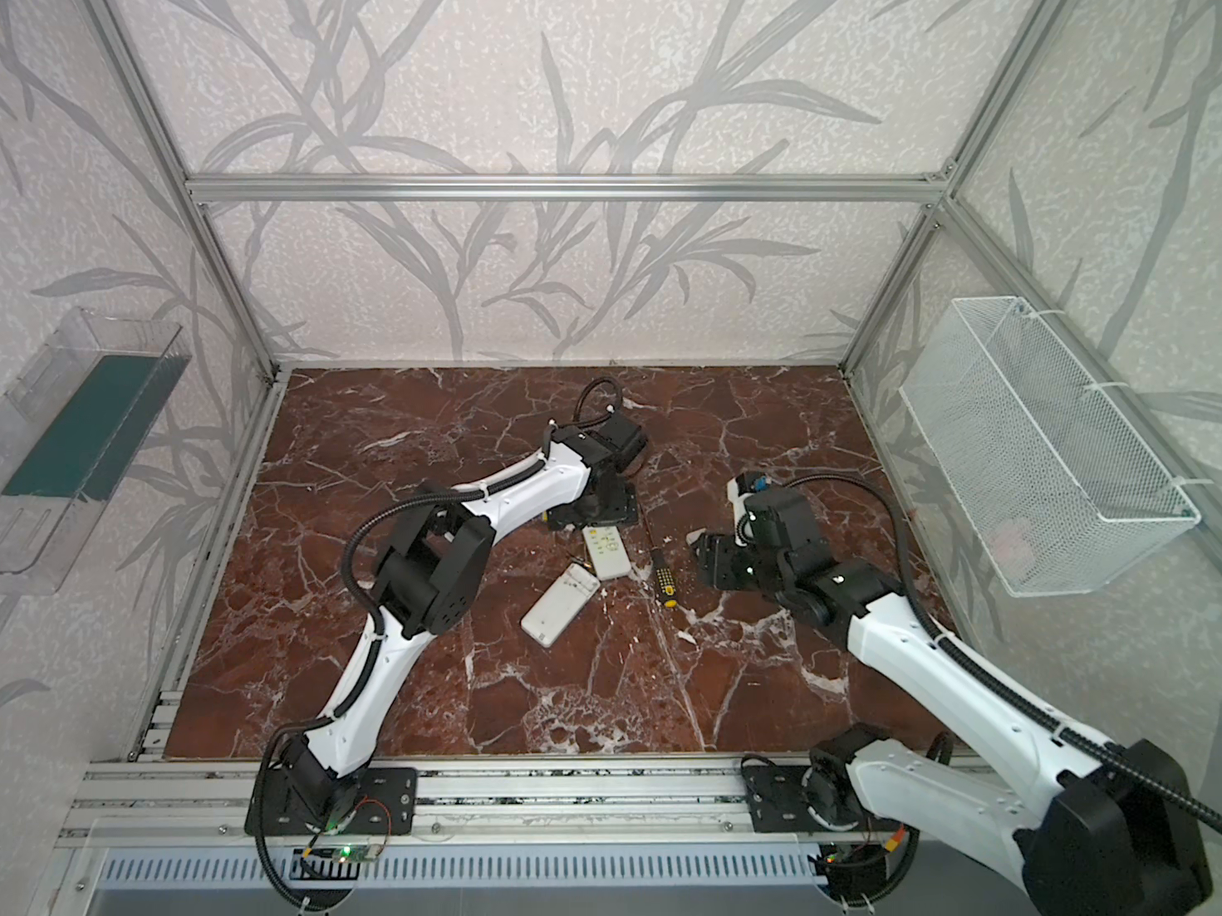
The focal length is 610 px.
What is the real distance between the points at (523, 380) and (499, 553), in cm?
38.5
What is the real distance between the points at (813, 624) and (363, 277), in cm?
92.2
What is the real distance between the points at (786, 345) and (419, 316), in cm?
75.5
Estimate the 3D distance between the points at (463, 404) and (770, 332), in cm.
63.7
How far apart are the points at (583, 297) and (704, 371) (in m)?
0.29
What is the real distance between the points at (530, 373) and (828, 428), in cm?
58.1
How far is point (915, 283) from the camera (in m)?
1.09
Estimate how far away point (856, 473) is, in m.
1.08
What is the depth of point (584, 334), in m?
1.24
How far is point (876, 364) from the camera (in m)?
1.23
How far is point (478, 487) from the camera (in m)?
0.61
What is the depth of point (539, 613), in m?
0.91
